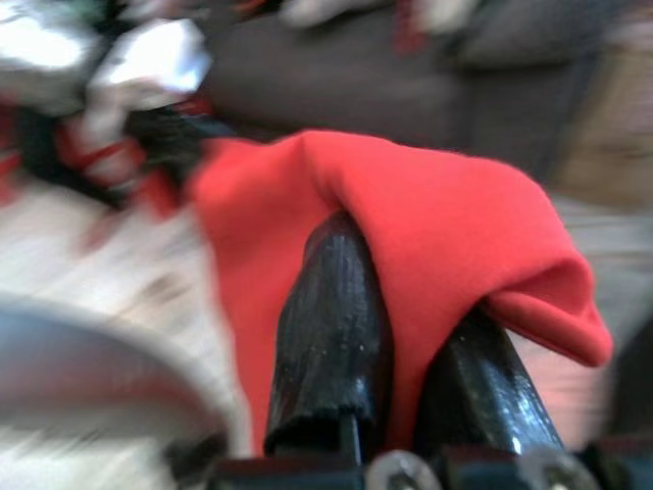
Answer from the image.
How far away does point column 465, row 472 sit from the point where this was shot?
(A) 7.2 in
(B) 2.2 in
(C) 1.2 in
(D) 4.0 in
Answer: B
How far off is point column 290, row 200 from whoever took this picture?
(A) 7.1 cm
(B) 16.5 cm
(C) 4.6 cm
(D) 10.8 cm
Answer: D
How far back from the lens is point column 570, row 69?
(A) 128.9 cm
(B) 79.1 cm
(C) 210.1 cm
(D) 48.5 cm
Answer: B
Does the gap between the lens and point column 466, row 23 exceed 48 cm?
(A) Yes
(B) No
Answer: A
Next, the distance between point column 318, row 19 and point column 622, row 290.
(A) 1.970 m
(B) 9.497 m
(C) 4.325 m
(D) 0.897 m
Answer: D
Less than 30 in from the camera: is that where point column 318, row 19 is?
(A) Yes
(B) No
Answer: B
